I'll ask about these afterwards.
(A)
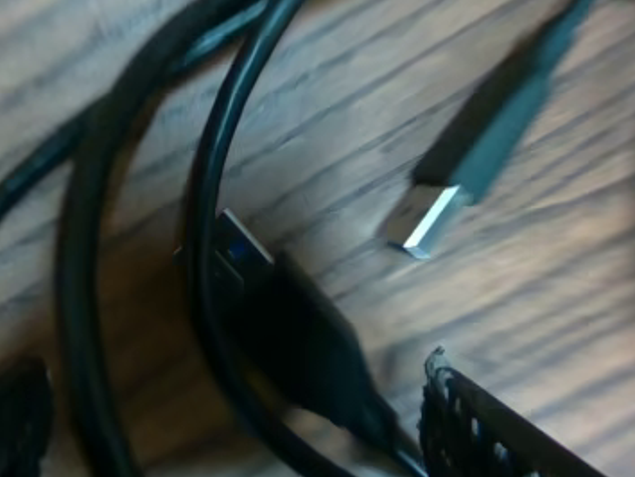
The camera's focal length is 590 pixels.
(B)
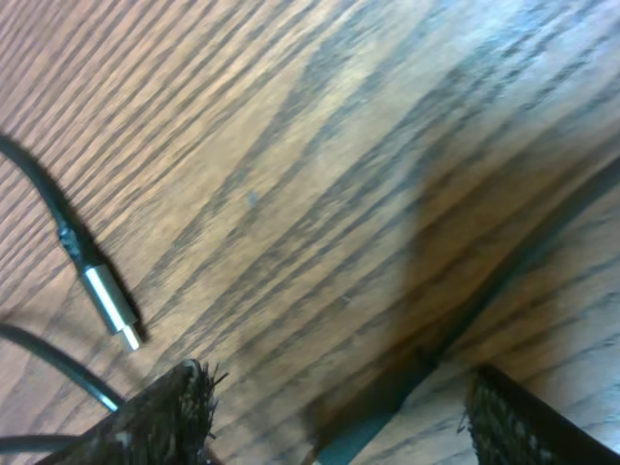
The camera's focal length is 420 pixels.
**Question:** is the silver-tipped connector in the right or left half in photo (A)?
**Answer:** right

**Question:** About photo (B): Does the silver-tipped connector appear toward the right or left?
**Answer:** left

